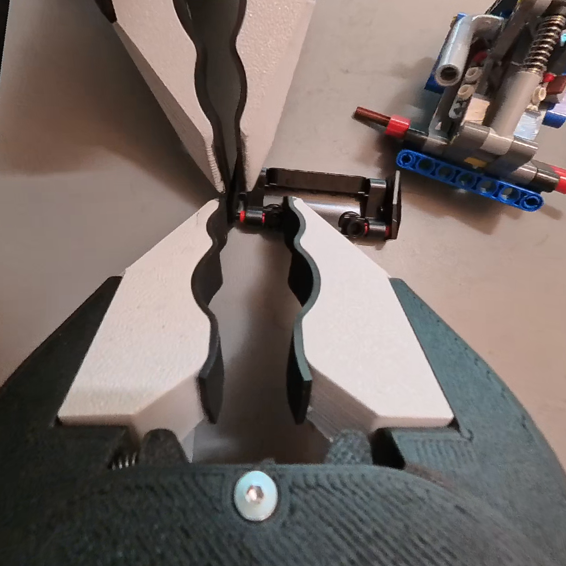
Of point 315,192 and point 482,394, which has the smaller depth?
point 482,394

If I drew a straight line from point 315,192 to point 482,394, how long would it be in cm?
10.4cm

Could you estimate how far point 8,154 is from the camera in cm?
14.3cm

Estimate the distance from the camera to point 368,94. Report lengths in cm.
16.8cm

Depth estimate for point 542,67, please. Report lengths in cm.
12.0cm

Estimate depth: point 378,41. Report lengths in cm.
17.3cm

How much distance separates the camera from point 535,1 in cm?
11.4cm

Taking depth into account, what's the distance between point 378,41 and point 368,94 in cm?
3.2cm

